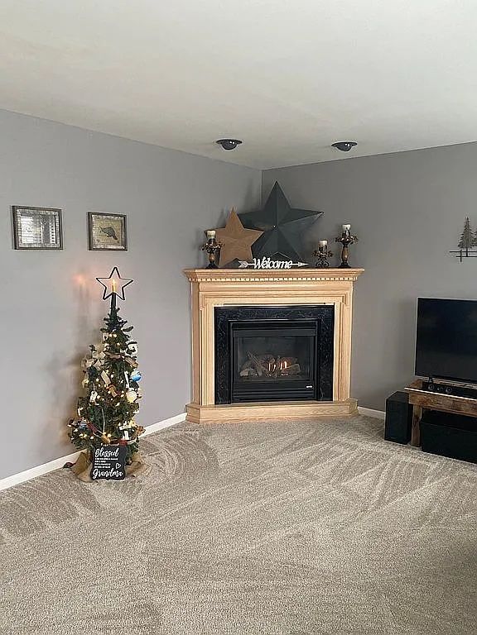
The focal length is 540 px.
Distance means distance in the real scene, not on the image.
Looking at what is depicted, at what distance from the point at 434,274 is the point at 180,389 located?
8.27 feet

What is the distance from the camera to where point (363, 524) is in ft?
10.3

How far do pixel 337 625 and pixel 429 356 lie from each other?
2.66 metres

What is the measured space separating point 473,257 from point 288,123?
196cm

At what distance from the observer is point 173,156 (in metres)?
4.70

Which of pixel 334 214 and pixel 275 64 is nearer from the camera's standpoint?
pixel 275 64

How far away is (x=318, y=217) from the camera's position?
5.27 m

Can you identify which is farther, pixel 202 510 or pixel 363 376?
pixel 363 376

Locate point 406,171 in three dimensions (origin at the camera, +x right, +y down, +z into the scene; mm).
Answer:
(1488, -1297, 4750)

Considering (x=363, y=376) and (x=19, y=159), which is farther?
(x=363, y=376)

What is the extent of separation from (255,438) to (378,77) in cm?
295

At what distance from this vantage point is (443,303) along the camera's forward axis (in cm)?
438

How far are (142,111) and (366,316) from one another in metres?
2.84

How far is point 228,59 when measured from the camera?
2496mm

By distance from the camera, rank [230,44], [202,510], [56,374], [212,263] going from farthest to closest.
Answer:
[212,263] > [56,374] > [202,510] > [230,44]

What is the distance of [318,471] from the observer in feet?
12.7

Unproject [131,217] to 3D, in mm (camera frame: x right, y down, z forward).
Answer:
(-881, -820, 4398)

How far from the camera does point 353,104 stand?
3.27m

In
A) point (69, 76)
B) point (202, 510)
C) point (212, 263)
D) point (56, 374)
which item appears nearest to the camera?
point (69, 76)

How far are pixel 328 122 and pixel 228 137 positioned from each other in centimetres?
83

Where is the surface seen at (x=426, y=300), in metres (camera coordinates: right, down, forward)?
(1.56, -0.14, 4.45)

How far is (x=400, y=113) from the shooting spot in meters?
3.47

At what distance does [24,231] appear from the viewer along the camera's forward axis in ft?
11.8
